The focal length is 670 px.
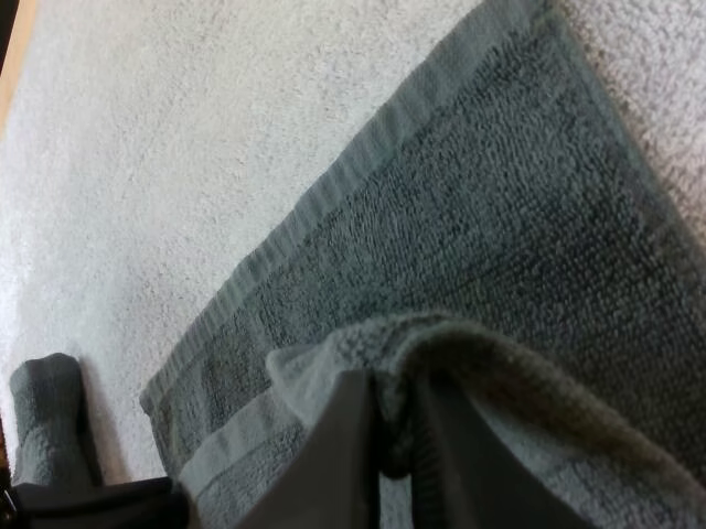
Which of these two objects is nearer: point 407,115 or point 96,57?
point 407,115

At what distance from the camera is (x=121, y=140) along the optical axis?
369 millimetres

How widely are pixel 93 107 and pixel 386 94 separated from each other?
0.863ft

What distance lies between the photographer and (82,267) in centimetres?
43.3

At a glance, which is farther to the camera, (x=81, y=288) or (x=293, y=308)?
(x=81, y=288)

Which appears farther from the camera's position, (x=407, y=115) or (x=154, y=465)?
(x=154, y=465)

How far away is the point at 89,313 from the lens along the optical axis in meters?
0.425

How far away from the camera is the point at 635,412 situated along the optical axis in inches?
5.86

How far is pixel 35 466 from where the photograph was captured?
0.419 m

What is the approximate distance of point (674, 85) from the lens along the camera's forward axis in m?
0.139

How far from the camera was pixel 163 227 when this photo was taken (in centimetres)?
33.2

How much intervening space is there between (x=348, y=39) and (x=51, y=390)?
332 millimetres

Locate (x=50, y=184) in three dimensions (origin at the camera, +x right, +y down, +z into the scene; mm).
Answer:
(-220, -64, 479)

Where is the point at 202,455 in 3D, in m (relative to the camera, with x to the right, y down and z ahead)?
(-0.074, 0.084, 0.315)

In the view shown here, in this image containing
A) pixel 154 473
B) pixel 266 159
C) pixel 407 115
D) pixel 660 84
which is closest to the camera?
pixel 660 84

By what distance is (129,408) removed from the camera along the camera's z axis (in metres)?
0.385

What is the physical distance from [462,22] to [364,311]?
0.295 ft

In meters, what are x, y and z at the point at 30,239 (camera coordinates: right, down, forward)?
(-0.257, -0.027, 0.527)

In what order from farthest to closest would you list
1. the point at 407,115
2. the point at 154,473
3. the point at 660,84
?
the point at 154,473
the point at 407,115
the point at 660,84

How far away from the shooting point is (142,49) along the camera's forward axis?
0.339 metres

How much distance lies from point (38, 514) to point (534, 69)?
0.268 m

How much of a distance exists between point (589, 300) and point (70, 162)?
38.3 cm

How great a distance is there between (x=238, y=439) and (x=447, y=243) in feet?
0.493
